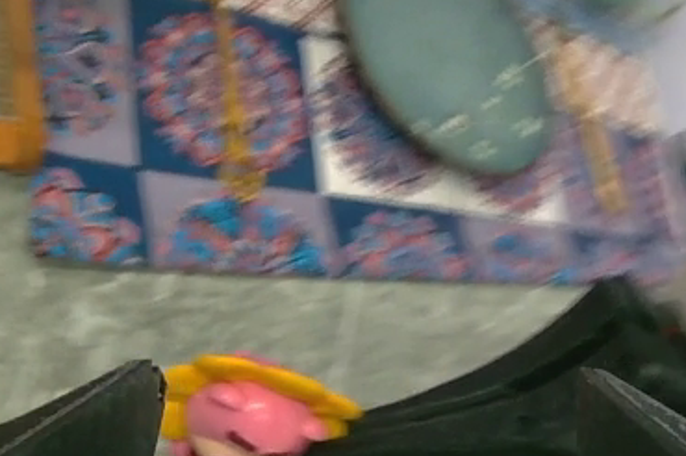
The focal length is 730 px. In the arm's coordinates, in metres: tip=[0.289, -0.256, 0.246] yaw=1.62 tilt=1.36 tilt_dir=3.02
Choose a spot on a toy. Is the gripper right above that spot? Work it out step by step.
Toy: at (243, 416)
Spot straight below the gripper: (222, 439)
Gap right in the image ≈ 0.001 m
Gap up in the image ≈ 0.005 m
Image right, in the arm's axes = (cos(yaw), sin(yaw)) = (cos(1.62), sin(1.62)) = (-0.049, 0.999)
Image up, in the arm's axes = (-sin(yaw), cos(yaw)) = (-0.999, -0.049)
Move = gap right · image right + gap up · image up = 0.001 · (-0.049, 0.999) + 0.005 · (-0.999, -0.049) = (-0.005, 0.001) m
Goal = tip + move = (0.289, -0.256) + (-0.005, 0.001) = (0.284, -0.255) m
Distance to move = √((-0.005)² + 0.001²) = 0.005 m
Lined up (within 0.02 m)? 0.005 < 0.02, so yes
